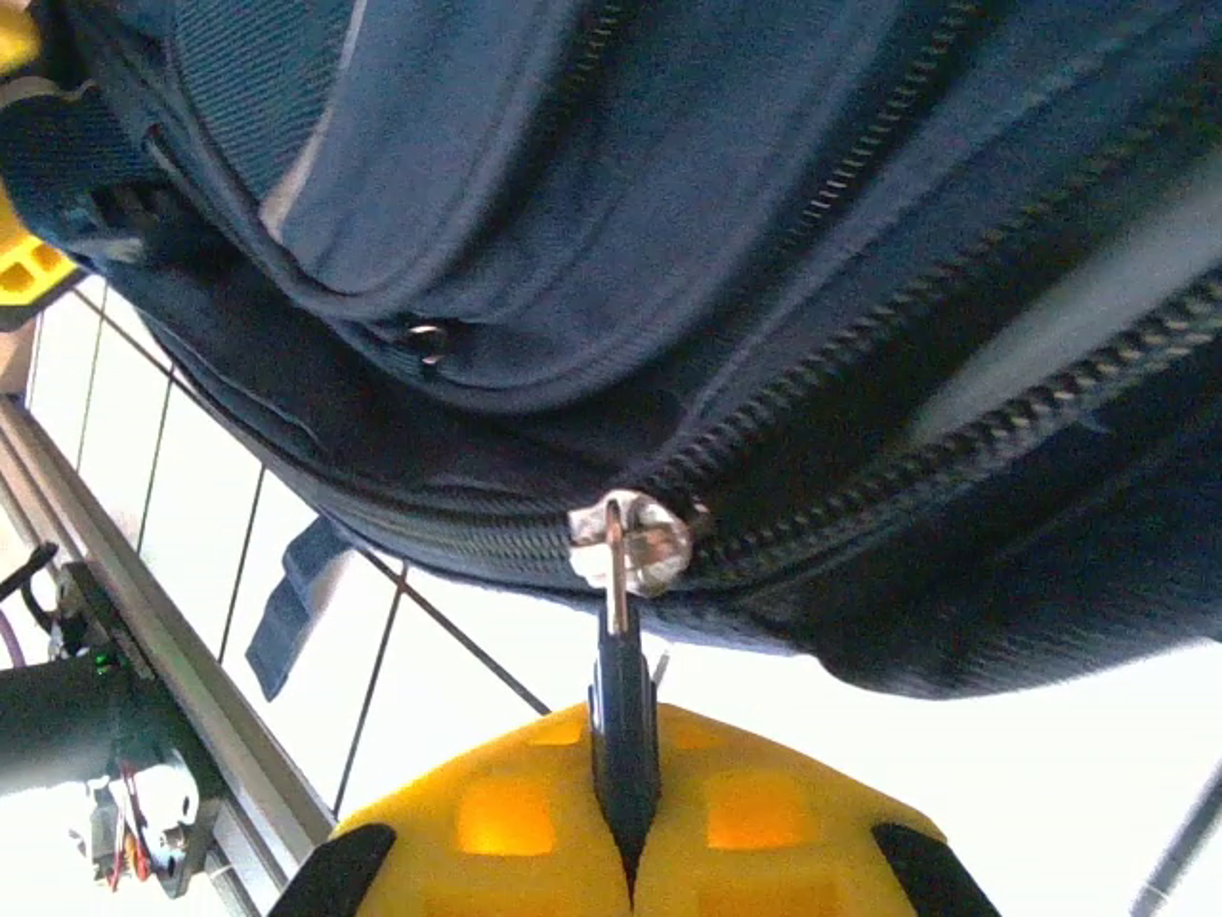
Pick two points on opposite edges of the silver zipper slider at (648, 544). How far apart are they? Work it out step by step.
Real span ~ 1.7 cm
Opposite edges: (572, 532), (691, 552)
Span in pixels = sqrt((691 - 572)**2 + (552 - 532)**2) = 121 px
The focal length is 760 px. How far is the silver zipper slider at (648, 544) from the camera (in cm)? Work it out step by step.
Distance = focal length * real span / span in pixels = 760 * 1.7 / 121 = 10.7 cm
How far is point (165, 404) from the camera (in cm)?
36.7
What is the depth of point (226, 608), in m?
0.328
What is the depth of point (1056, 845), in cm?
13.4
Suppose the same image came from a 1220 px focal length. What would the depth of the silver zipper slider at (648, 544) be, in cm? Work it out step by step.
Distance = focal length * real span / span in pixels = 1220 * 1.7 / 121 = 17.1 cm
